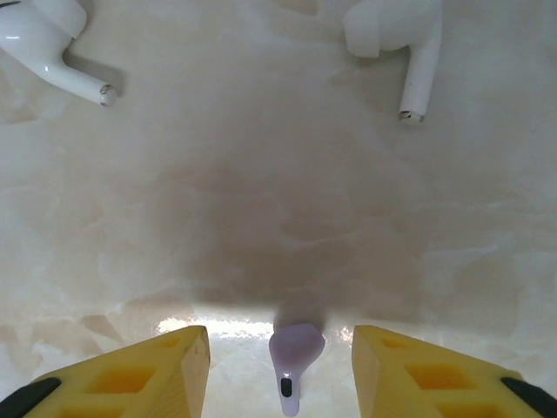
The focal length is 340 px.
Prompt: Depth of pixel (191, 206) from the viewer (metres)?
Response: Around 0.101m

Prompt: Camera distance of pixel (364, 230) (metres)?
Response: Around 0.097m

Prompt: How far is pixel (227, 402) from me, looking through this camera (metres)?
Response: Around 0.115m

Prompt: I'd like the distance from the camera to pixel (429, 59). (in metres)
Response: Around 0.082m

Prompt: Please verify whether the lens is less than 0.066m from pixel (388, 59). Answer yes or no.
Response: No

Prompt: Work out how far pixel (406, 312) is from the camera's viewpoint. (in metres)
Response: Around 0.101m

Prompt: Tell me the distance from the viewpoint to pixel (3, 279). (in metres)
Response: Around 0.113m

